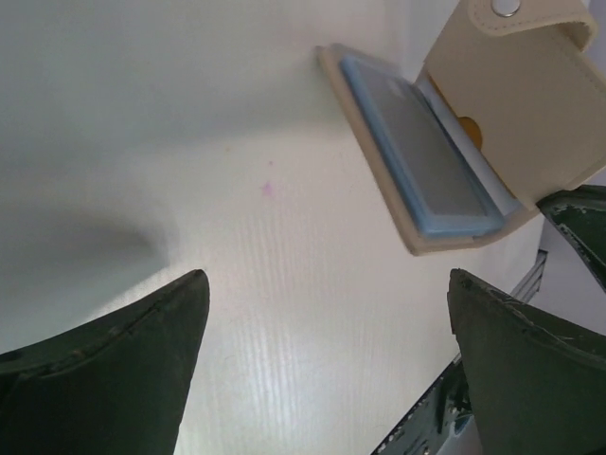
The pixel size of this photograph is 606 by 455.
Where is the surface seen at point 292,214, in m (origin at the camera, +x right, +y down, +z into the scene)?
(-0.005, -0.006, 0.200)

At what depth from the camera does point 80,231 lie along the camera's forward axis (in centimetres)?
13.2

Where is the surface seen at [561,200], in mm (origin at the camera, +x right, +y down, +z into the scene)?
(112, -12, 168)

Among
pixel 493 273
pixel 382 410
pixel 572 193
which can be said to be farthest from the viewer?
pixel 493 273

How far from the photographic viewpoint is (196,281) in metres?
0.138

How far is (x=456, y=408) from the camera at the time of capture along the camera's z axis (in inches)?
18.50

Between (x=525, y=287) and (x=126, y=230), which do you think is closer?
(x=126, y=230)

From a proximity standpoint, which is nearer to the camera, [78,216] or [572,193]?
[78,216]

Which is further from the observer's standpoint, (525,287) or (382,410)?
(525,287)

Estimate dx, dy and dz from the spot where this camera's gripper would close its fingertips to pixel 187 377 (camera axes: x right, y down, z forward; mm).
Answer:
(-45, 28, -21)

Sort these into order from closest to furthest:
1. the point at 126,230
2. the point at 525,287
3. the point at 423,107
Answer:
the point at 126,230 < the point at 423,107 < the point at 525,287

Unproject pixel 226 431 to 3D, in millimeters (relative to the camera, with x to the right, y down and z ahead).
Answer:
(-38, 102, 205)

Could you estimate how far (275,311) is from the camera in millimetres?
209

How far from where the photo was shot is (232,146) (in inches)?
6.48

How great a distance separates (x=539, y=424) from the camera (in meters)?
0.081

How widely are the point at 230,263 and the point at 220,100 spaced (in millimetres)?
67

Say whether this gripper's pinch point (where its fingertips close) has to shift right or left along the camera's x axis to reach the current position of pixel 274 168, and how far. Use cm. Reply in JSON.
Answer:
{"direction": "left", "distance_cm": 2.2}

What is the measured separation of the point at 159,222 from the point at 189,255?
0.020 meters

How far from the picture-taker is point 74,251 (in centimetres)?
13.2

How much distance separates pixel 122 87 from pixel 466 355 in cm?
13.7

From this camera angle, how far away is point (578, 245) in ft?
0.584

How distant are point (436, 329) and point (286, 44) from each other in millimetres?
312

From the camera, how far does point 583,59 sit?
0.495 feet

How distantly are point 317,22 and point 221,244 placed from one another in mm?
107

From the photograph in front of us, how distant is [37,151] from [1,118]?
11 mm

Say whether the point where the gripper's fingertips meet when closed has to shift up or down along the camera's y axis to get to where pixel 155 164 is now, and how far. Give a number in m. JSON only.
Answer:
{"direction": "up", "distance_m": 0.040}

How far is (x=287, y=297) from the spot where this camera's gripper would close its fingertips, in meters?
0.068
